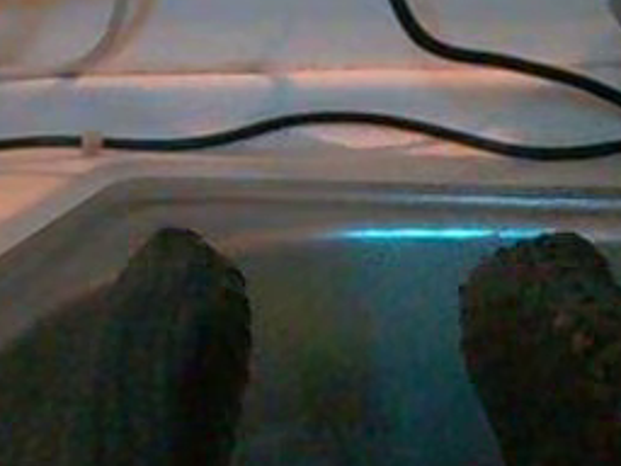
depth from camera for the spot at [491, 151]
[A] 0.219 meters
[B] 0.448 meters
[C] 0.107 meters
B
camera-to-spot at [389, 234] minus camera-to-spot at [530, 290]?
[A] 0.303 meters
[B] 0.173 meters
A
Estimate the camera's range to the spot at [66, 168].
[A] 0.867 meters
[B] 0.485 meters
B
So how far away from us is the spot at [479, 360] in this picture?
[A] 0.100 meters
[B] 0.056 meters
A
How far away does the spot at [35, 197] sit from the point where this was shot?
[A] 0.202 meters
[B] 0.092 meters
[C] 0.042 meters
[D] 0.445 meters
D
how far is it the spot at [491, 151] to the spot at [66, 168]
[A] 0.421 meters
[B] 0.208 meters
B
